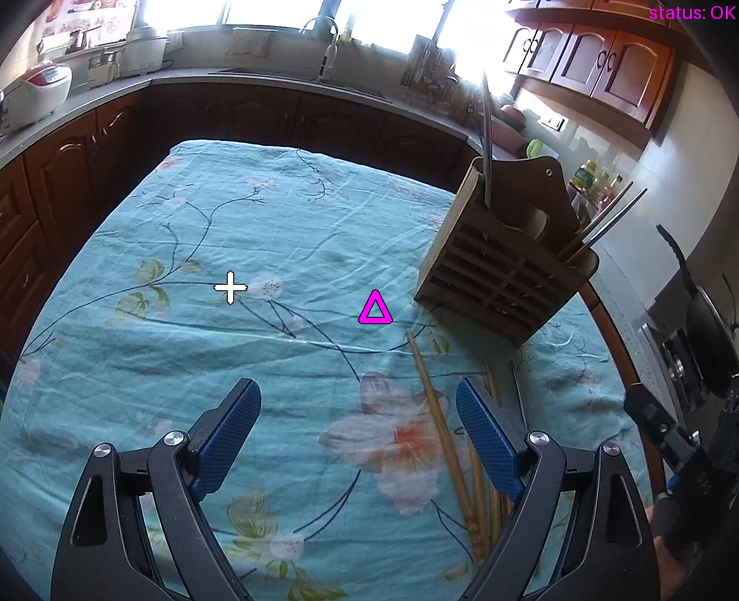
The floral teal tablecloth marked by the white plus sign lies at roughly 220 mm from the camera.
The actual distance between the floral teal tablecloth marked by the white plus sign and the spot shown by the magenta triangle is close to 127 mm.
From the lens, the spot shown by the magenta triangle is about 256 mm away.
